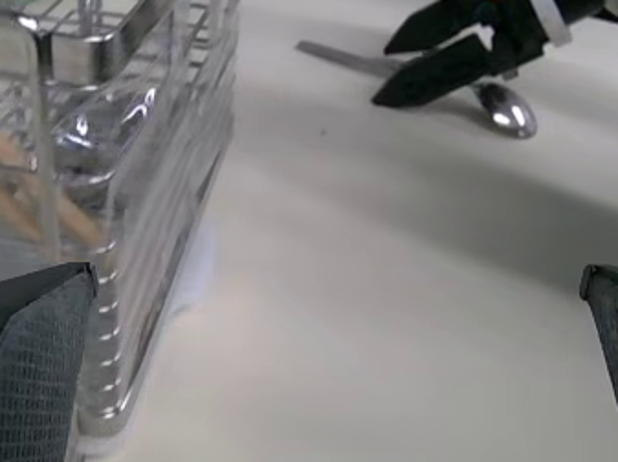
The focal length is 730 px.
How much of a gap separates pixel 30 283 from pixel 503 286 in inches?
10.37

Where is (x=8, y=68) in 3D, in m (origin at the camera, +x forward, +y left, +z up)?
(0.136, 0.058, 0.031)

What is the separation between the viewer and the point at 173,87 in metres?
0.213

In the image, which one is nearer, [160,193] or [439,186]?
[160,193]

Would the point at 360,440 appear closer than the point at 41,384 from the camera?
No

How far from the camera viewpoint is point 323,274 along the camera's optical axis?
31.1 centimetres

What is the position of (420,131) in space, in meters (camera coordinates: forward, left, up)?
(0.434, -0.065, 0.059)

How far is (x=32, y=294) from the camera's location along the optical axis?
8.1 cm

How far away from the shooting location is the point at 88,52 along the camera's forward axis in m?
0.135

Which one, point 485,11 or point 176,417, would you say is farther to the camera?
point 485,11

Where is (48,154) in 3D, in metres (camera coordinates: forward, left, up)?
(0.149, 0.054, 0.016)

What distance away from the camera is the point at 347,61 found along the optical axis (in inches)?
19.73

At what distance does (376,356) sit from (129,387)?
10.0cm

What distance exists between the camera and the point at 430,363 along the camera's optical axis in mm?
276

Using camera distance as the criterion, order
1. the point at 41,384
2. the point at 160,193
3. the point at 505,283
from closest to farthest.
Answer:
the point at 41,384
the point at 160,193
the point at 505,283

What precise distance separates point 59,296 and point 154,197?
0.131 meters

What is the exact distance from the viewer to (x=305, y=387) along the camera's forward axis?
25.8 centimetres

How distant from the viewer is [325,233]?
0.335 metres

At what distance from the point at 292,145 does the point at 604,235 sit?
0.167 metres

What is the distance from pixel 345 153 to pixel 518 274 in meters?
0.118

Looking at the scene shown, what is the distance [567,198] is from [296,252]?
163 millimetres

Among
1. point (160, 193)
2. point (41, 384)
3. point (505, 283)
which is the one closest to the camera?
point (41, 384)

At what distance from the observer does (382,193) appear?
0.372 metres
